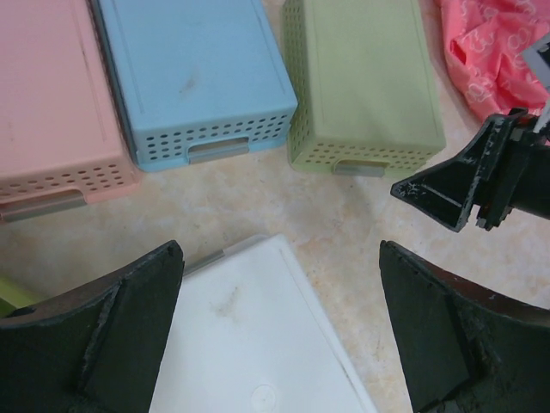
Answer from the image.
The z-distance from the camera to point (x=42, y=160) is 32 centimetres.
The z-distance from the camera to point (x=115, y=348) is 9 centimetres.
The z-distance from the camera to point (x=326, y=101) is 42 centimetres.
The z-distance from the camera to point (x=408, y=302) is 11 centimetres.
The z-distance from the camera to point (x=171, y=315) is 14 centimetres.
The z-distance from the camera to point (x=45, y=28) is 35 centimetres.
